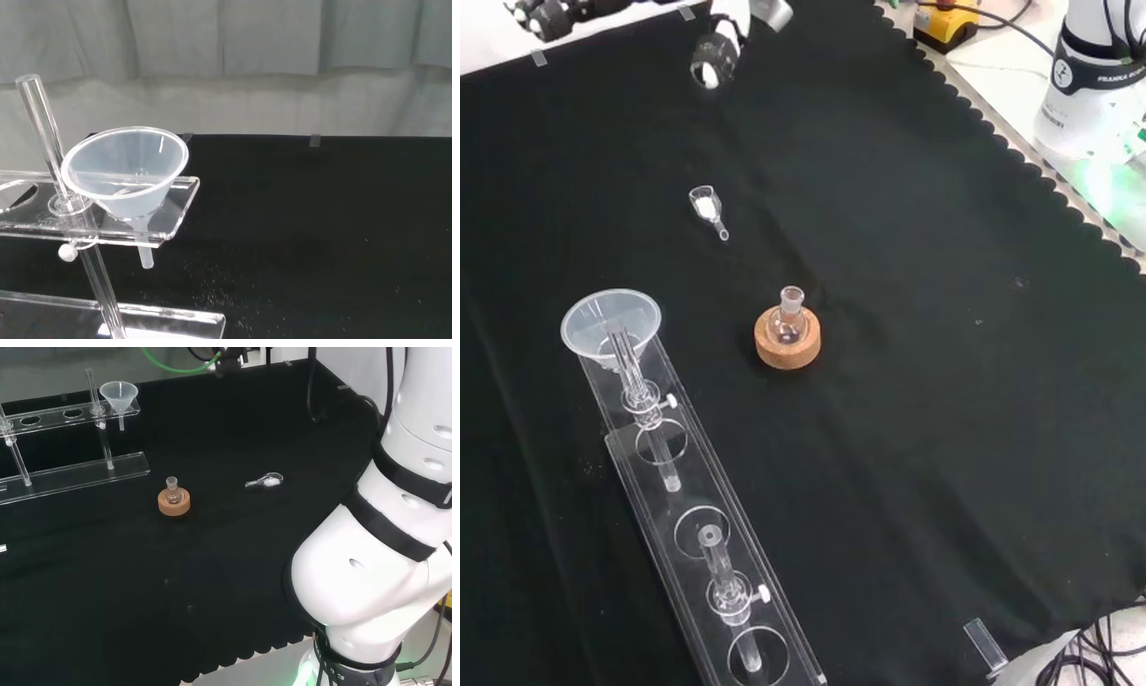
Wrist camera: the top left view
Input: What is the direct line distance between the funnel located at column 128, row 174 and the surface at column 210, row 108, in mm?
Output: 925 millimeters
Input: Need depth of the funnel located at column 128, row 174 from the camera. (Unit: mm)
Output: 347 millimeters
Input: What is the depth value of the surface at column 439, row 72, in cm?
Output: 104.6 centimeters
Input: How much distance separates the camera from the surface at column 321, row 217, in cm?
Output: 59.2 centimeters
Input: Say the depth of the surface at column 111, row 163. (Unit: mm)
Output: 342 millimeters
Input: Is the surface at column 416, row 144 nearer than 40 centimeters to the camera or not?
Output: Nope
